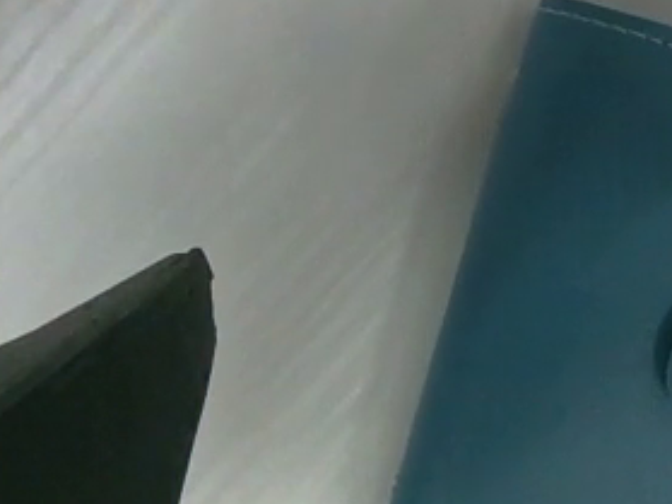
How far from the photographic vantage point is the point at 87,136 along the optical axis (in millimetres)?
179

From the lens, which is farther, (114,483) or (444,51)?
(444,51)

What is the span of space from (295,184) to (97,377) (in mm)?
74

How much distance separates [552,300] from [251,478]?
6.4cm

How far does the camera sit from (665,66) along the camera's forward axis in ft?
0.53

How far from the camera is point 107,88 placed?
6.99 inches

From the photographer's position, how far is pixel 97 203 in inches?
7.16

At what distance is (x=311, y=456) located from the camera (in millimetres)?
195

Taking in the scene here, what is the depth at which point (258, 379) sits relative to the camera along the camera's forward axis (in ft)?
0.63

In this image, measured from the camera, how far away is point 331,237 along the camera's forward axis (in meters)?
0.19

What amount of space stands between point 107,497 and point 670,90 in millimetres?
104

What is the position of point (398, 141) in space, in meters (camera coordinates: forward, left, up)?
(0.182, -0.011, 0.019)

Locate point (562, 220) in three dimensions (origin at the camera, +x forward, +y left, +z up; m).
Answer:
(0.168, -0.037, 0.005)

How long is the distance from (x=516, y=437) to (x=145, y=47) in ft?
0.29

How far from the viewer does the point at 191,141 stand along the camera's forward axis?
0.592 ft

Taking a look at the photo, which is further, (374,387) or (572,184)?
(374,387)

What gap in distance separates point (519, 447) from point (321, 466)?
3.8 centimetres

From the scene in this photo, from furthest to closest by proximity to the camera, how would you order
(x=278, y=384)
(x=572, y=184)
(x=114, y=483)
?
(x=278, y=384), (x=572, y=184), (x=114, y=483)

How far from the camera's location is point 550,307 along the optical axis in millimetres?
171

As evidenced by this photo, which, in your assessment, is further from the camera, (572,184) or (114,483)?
(572,184)

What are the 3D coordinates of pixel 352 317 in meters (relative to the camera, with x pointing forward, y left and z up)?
(0.189, -0.004, -0.011)

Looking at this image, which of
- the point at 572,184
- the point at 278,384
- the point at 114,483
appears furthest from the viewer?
the point at 278,384

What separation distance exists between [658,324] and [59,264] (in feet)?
0.33
